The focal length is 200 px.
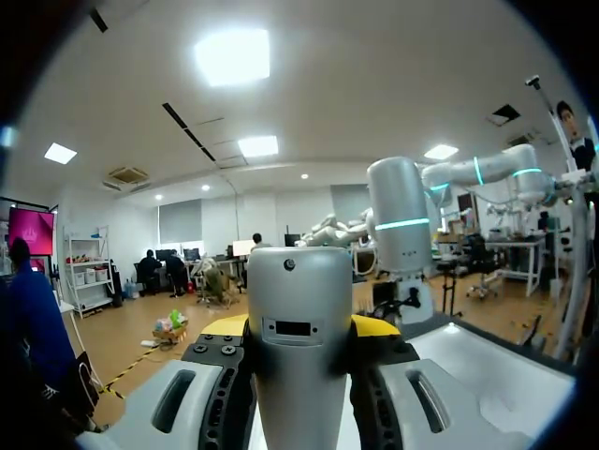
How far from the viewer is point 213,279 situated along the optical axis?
3.196 m

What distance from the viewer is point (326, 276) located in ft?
0.251

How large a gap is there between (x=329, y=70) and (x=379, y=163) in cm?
185.6

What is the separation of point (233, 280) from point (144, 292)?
2807 mm

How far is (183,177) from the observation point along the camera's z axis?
3.451 m

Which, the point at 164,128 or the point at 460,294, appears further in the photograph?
the point at 460,294

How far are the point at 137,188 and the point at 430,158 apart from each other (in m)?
6.772

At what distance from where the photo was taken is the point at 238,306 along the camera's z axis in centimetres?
325.5

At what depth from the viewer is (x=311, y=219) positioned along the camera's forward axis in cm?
491.2

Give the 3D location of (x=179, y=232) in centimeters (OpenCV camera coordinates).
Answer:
(-325.5, 0.1, 442.9)

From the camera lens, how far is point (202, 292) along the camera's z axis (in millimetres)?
3487

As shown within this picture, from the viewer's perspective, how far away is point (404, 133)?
271.1 centimetres

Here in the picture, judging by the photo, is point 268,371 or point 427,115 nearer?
point 268,371

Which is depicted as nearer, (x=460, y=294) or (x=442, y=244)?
(x=460, y=294)

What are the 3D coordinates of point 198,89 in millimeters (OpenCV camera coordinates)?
(-1045, -1412, 1376)

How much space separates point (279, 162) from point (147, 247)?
4160mm

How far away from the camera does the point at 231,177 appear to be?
3.874 meters

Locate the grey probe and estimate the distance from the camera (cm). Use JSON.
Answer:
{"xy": [299, 292], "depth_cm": 7.5}
